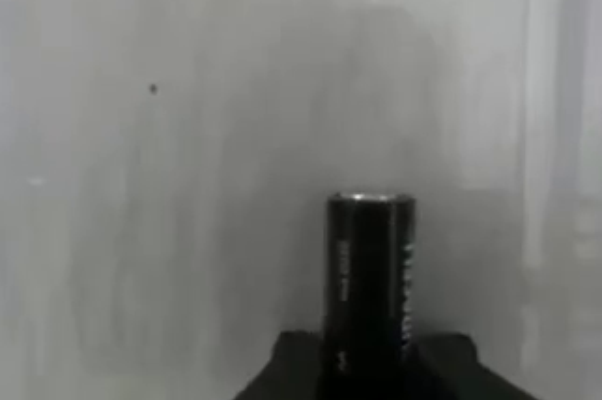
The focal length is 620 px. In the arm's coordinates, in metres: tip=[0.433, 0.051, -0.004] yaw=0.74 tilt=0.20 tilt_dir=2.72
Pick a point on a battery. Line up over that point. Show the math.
Battery: at (371, 279)
Spot straight below the gripper: (369, 367)
Gap right in the picture ≈ 0.000 m
Gap up in the picture ≈ 0.018 m
Picture right, in the arm's axes = (cos(yaw), sin(yaw)) = (cos(0.74), sin(0.74)) = (0.738, 0.674)
Picture up, in the arm's axes = (-sin(yaw), cos(yaw)) = (-0.674, 0.738)
Move = gap right * picture right + gap up * picture up = 0.000 * (0.738, 0.674) + 0.018 * (-0.674, 0.738) = (-0.012, 0.013) m
Goal = tip + move = (0.433, 0.051) + (-0.012, 0.013) = (0.421, 0.064) m
Distance to move = sqrt((-0.012)^2 + 0.013^2) = 0.018 m
Lined up to begin with (within 0.02 m)? 0.018 < 0.02, so yes
